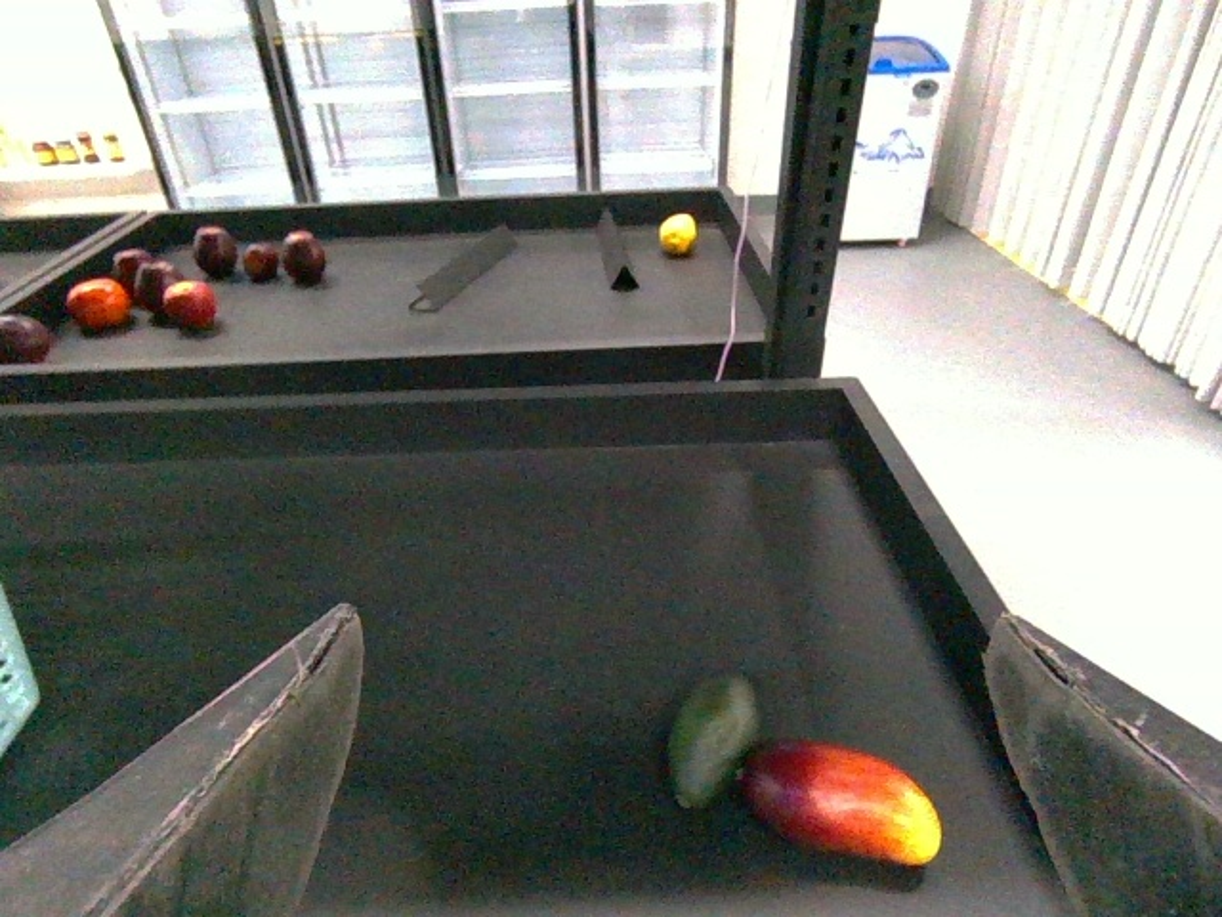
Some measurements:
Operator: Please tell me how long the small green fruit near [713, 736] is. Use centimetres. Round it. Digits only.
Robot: 9
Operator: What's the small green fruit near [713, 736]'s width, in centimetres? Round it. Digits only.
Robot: 5
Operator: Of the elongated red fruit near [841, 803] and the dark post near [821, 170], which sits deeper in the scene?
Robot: dark post
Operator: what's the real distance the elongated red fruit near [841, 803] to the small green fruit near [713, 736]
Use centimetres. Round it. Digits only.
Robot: 9
